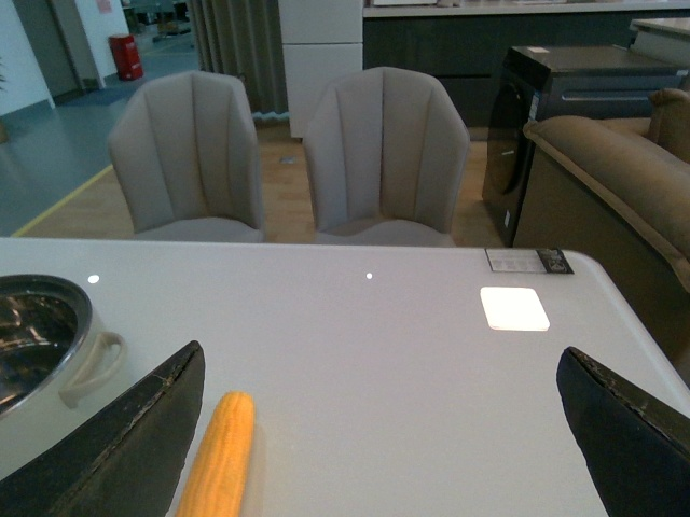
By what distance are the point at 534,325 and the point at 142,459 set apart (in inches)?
24.81

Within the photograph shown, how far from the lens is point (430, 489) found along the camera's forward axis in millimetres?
415

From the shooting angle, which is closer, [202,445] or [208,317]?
[202,445]

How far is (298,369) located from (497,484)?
258 mm

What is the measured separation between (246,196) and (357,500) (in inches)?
41.34

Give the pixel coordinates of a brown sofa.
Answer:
(615,171)

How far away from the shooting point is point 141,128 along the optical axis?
1.223 m

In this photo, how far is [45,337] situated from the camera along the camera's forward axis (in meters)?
0.467

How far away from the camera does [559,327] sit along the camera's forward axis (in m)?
0.617

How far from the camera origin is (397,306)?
0.659m

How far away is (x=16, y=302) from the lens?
1.503 ft

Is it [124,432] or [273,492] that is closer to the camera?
[124,432]

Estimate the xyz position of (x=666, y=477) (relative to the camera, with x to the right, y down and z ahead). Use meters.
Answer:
(0.053, 0.036, 0.071)

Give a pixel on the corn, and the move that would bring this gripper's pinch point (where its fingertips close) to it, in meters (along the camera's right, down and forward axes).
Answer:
(219, 455), offset (-0.122, 0.151, 0.286)

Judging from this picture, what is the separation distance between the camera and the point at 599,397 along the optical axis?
85 mm

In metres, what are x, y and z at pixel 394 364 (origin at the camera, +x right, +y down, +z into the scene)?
(0.063, 0.131, 0.556)

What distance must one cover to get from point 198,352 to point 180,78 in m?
1.298

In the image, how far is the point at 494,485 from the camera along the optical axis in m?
0.419

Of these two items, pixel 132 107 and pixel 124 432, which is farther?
pixel 132 107
